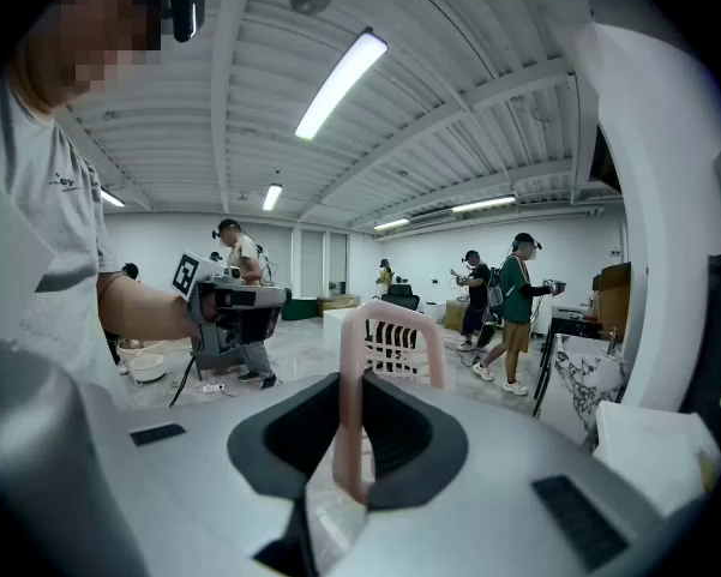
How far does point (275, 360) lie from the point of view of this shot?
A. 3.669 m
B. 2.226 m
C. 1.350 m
B
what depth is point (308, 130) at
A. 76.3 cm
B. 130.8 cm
B
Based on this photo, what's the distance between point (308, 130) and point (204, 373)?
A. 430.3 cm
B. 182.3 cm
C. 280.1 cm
C
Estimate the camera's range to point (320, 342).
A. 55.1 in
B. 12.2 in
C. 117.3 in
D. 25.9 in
C
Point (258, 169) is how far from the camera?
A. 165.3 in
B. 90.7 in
B
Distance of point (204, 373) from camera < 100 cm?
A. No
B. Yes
A
